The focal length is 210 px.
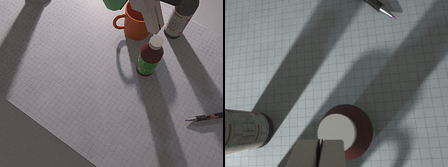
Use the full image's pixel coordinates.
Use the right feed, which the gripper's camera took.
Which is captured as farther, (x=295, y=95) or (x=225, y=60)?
(x=225, y=60)

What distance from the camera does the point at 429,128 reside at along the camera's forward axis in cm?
28.5

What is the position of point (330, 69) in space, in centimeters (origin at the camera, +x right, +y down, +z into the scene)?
(-1.0, -2.2, 33.2)

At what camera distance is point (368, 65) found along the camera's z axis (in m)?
0.320

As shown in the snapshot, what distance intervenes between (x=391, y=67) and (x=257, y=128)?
0.698 ft

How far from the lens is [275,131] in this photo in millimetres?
331

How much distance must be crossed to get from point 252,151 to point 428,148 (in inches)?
10.34

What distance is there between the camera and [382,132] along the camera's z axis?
29.7cm

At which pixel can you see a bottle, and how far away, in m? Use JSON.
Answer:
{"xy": [348, 129], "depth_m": 0.163}

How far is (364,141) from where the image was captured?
7.51 inches

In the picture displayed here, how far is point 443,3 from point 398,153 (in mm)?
240

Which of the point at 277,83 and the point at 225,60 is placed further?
the point at 225,60

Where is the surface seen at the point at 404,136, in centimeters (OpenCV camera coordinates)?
(9.6, 7.5, 29.0)

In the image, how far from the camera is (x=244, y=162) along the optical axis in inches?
13.04

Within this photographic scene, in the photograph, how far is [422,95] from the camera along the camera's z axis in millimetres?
295

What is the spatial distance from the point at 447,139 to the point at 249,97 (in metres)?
0.309

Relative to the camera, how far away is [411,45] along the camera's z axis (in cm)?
31.3
